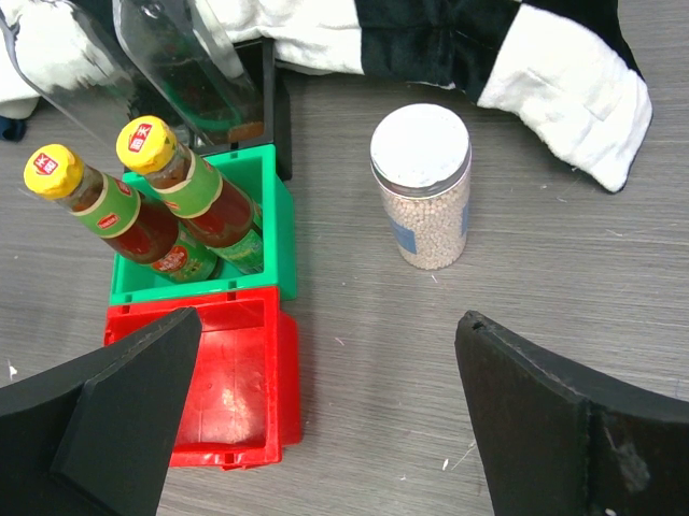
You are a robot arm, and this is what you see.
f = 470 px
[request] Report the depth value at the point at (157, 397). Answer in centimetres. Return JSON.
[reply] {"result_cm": 11.5}
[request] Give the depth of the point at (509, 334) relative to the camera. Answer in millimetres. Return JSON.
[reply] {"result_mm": 120}
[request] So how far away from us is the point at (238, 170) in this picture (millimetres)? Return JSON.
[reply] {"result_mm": 388}
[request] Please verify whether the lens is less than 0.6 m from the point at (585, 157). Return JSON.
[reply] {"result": true}
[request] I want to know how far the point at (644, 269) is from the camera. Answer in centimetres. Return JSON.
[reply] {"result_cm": 36.0}
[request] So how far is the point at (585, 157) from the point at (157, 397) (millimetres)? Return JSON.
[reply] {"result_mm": 351}
